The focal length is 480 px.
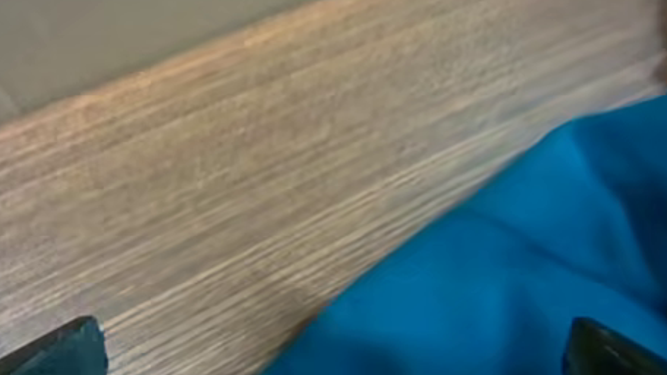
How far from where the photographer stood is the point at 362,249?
0.173 meters

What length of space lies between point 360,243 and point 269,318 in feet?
0.135

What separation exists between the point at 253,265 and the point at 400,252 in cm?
5.1

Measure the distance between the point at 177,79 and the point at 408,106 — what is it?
0.100 meters

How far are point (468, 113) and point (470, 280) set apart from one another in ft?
0.260

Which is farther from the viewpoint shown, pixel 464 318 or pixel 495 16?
pixel 495 16

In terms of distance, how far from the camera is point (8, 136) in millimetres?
188

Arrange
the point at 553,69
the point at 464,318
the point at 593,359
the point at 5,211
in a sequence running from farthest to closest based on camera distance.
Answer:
the point at 553,69 > the point at 5,211 > the point at 464,318 > the point at 593,359

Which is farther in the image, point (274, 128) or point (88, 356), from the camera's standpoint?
point (274, 128)

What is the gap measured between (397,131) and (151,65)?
0.111 meters

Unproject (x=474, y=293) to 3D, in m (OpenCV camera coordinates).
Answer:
(0.045, 0.034, 0.152)

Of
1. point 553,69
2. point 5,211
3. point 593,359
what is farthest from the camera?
point 553,69

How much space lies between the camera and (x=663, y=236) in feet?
0.514

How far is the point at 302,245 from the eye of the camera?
17.3 centimetres

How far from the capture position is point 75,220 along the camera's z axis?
17.4 cm

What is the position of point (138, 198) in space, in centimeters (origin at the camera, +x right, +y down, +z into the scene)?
(-7.3, 0.4, 17.8)

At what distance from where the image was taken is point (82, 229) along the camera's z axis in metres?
0.172

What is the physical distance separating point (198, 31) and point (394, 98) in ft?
0.301

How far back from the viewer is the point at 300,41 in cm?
21.7

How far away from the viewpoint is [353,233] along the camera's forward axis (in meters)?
0.175

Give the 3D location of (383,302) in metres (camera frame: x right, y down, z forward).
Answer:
(0.016, 0.036, 0.151)

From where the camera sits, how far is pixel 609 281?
16.1 cm

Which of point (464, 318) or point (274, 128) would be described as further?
point (274, 128)
